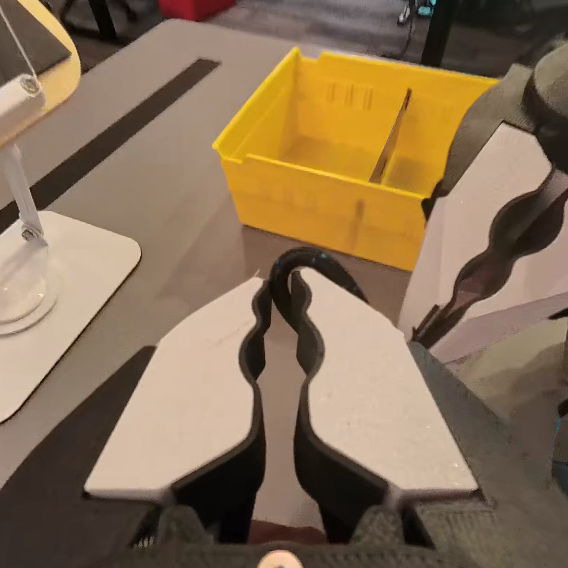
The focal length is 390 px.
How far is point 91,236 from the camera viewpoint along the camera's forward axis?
438mm

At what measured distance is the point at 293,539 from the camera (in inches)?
10.08

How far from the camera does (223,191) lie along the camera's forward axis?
0.485m

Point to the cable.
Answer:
(320, 265)

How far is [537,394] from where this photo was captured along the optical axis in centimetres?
32.0

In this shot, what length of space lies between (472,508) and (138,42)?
88.5 centimetres

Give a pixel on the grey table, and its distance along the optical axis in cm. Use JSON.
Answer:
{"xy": [146, 197], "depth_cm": 48.1}

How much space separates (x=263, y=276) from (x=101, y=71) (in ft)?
1.735

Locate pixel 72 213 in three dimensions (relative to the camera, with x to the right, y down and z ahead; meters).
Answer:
(-0.252, -0.081, 0.465)

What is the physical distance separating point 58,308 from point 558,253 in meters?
0.402

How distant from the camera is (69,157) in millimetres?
534

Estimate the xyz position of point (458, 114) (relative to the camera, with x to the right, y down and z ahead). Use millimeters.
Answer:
(198, -190, 456)

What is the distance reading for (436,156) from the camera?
495 mm

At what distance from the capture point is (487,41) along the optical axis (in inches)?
91.60

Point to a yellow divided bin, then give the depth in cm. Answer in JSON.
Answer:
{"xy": [320, 172], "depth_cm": 33.7}

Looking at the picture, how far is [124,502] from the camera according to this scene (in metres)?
0.059
